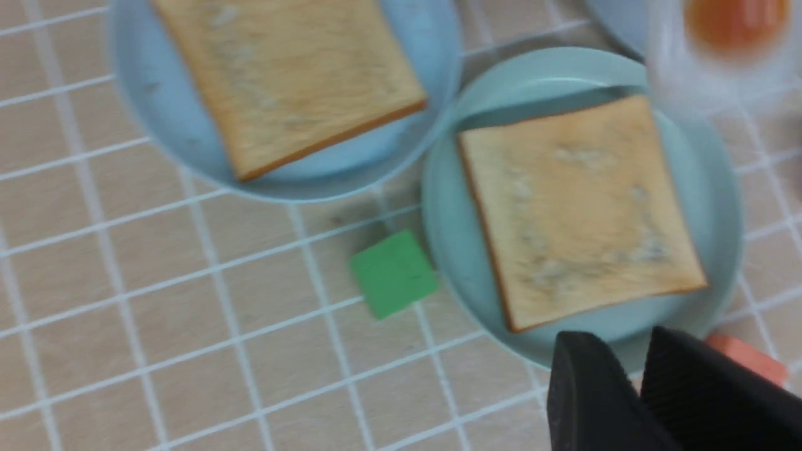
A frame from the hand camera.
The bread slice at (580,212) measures 11 cm across.
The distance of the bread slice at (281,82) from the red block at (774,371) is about 30 cm.
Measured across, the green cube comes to 4 cm.
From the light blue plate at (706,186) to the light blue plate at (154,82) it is 32 cm.
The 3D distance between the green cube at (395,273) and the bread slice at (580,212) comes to 11 cm.
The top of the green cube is 3 cm above the work surface.
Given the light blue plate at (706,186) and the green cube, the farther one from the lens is the light blue plate.
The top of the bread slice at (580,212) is 2 cm above the work surface.
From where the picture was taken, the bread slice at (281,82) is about 31 cm away.
